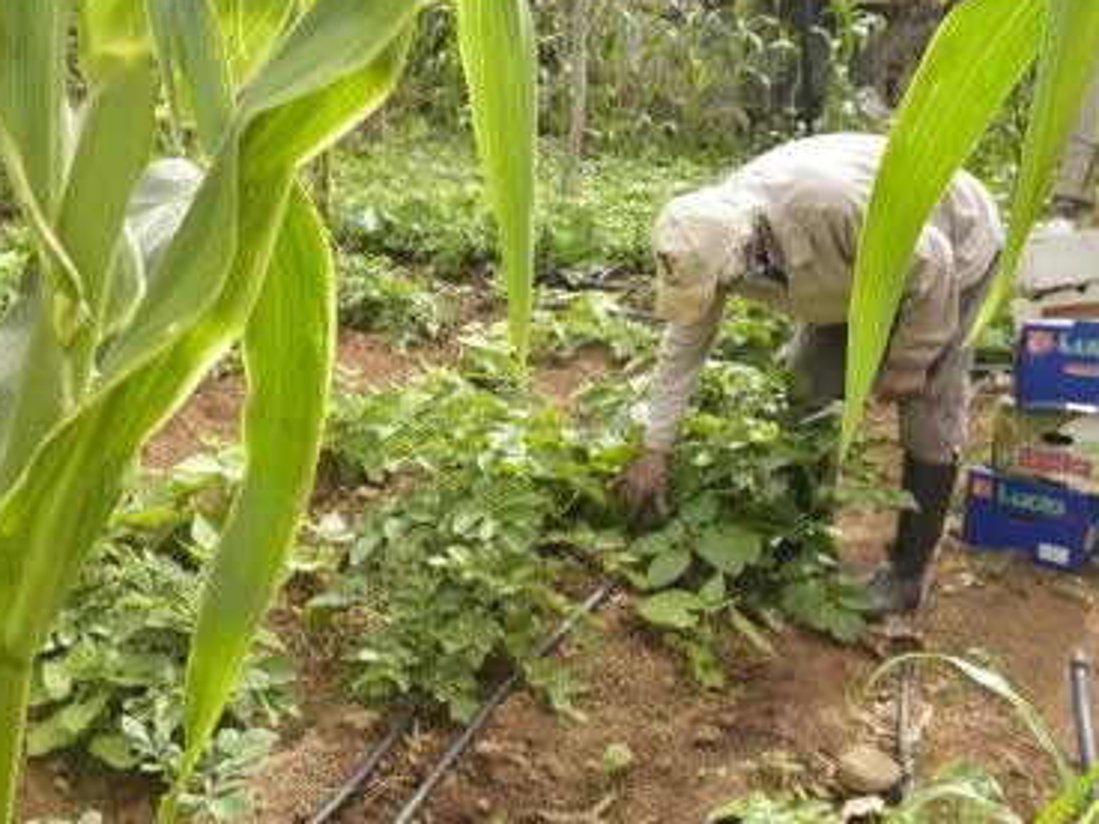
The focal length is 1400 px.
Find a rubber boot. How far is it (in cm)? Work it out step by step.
Location: (912, 538)
Opposite edges: (885, 616), (939, 464)
Size in pixels = sqrt((939 - 885)^2 + (616 - 464)^2) = 161 px
Real size: about 39.8 cm
Depth = focal length * real size / size in pixels = 1400 * 39.8 / 161 = 346.1 cm
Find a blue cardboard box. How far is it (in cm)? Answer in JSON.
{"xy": [1094, 365], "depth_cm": 336.2}
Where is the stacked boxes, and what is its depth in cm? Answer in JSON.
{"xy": [1079, 398], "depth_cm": 340.2}
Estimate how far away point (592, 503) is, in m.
3.601
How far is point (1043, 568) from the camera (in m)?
3.665
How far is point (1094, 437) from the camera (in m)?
3.477
